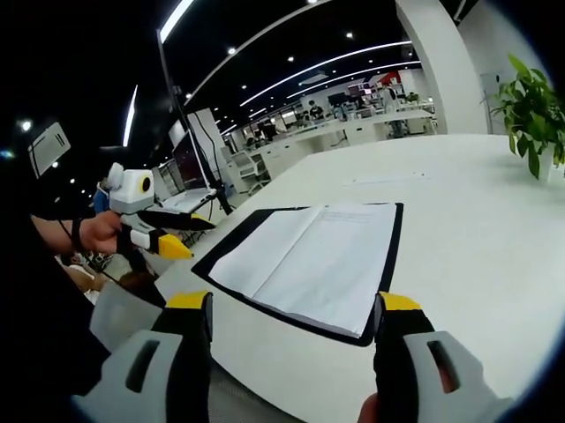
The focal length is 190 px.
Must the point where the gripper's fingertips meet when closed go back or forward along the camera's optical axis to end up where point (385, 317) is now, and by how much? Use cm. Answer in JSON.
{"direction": "back", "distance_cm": 6.1}

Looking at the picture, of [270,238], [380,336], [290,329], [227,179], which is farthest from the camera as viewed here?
[227,179]

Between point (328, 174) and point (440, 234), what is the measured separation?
536mm

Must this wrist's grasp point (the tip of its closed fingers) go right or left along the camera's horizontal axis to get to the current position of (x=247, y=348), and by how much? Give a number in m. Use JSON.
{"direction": "left", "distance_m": 0.064}

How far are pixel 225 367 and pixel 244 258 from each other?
0.254 metres

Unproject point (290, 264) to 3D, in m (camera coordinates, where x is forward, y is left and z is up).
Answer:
(0.330, -0.002, -0.089)

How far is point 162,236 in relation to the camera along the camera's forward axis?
0.647ft

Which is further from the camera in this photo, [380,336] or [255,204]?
[255,204]

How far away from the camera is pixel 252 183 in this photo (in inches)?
141.14

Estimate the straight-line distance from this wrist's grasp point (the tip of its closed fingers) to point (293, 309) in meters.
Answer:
0.133

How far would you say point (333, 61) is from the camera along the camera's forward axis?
3762 mm

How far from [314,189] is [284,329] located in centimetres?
48.7

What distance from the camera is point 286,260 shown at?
34.7cm

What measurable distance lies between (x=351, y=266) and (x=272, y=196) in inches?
20.58

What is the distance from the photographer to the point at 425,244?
0.246 metres

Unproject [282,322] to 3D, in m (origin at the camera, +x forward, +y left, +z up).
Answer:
(0.235, 0.010, -0.153)

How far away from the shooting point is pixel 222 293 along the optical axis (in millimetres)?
338

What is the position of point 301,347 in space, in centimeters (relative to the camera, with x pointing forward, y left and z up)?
(19.1, -1.4, -16.5)

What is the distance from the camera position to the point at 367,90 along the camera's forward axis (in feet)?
12.622

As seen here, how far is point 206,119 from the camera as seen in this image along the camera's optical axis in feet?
13.404

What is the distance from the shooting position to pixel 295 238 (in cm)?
40.4

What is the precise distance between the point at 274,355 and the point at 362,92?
5.459 m

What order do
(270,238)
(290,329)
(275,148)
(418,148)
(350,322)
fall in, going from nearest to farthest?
(350,322), (290,329), (270,238), (418,148), (275,148)

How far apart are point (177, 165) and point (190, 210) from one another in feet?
1.157

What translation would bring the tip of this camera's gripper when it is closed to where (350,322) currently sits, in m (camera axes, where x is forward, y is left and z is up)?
(0.062, -0.068, -0.066)

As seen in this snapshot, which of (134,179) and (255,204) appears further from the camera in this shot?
(255,204)
